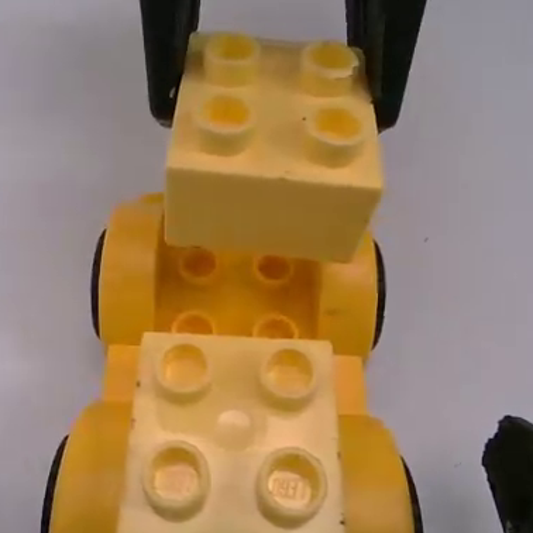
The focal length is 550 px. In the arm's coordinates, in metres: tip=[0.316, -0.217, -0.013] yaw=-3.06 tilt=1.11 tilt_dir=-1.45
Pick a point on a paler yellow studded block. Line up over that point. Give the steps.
Paler yellow studded block: at (275, 171)
Going straight down, the gripper lands at: (203, 453)
Error right in the picture ≈ 0.013 m
Error up in the picture ≈ 0.028 m
Picture right, in the arm's axes = (cos(yaw), sin(yaw)) = (cos(-3.06), sin(-3.06)) = (-0.997, -0.082)
Picture up, in the arm's axes = (-sin(yaw), cos(yaw)) = (0.082, -0.997)
Move = error right × picture right + error up × picture up = 0.013 × (-0.997, -0.082) + 0.028 × (0.082, -0.997) = (-0.011, -0.029) m
New position = tip + move = (0.316, -0.217) + (-0.011, -0.029) = (0.305, -0.246) m
Distance to move = √((-0.011)² + (-0.029)²) = 0.031 m
Already lined up (within 0.02 m)? 0.031 ≥ 0.02, so no
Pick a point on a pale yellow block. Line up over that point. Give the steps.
Pale yellow block: at (231, 502)
Going straight down, the gripper lands at: (203, 453)
Error right in the picture ≈ 0.005 m
Error up in the picture ≈ -0.011 m
Picture right, in the arm's axes = (cos(yaw), sin(yaw)) = (cos(-3.06), sin(-3.06)) = (-0.997, -0.082)
Picture up, in the arm's axes = (-sin(yaw), cos(yaw)) = (0.082, -0.997)
Move = error right × picture right + error up × picture up = 0.005 × (-0.997, -0.082) + (-0.011) × (0.082, -0.997) = (-0.006, 0.011) m
New position = tip + move = (0.316, -0.217) + (-0.006, 0.011) = (0.310, -0.206) m
Distance to move = √((-0.006)² + 0.011²) = 0.013 m
Already lined up (within 0.02 m)? 0.013 < 0.02, so yes
